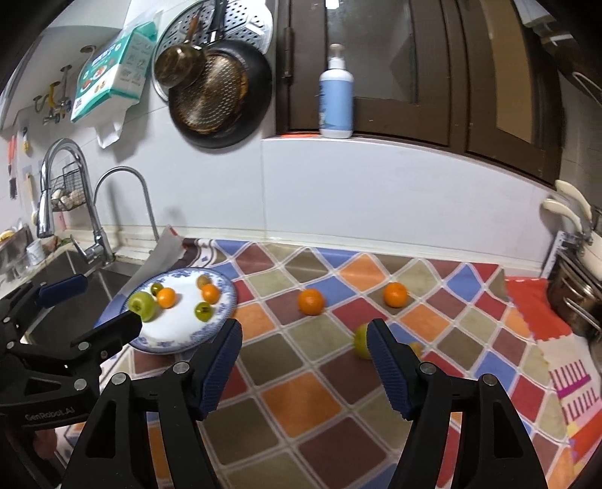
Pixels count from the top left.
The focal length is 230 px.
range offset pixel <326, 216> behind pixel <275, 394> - 20.9 centimeters
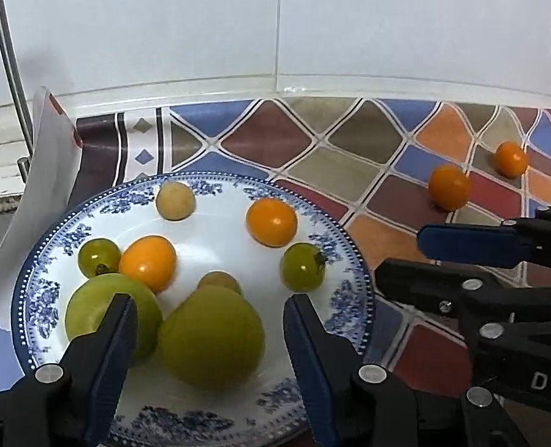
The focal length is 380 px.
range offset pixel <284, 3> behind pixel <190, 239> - 6.0 centimeters
